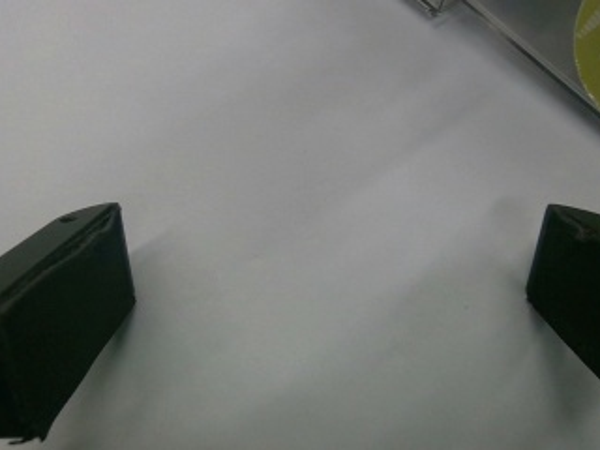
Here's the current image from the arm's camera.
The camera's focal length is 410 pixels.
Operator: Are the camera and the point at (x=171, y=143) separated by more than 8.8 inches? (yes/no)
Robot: no
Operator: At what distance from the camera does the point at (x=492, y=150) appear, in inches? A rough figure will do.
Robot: 4 inches
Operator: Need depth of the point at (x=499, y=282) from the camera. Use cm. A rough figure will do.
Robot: 10 centimetres
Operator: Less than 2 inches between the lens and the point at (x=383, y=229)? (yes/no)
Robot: no
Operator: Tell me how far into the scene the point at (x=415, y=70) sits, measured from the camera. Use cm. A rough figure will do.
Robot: 12 centimetres
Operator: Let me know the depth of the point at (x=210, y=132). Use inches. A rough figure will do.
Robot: 5 inches
